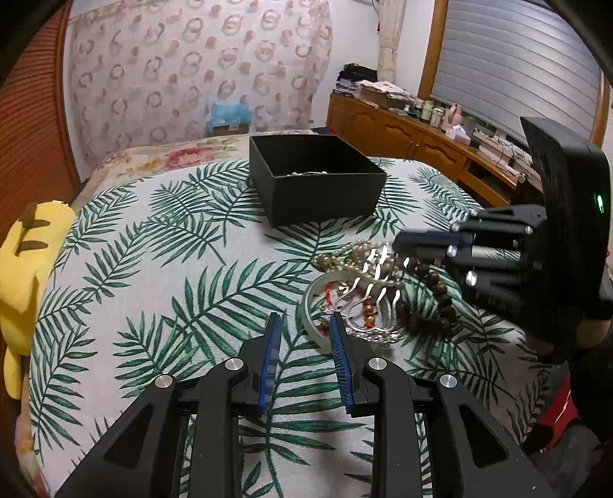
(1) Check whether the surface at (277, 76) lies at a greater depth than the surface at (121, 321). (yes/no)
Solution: yes
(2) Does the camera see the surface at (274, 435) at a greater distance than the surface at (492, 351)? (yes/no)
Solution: no
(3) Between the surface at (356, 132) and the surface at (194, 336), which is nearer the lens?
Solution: The closer one is the surface at (194, 336).
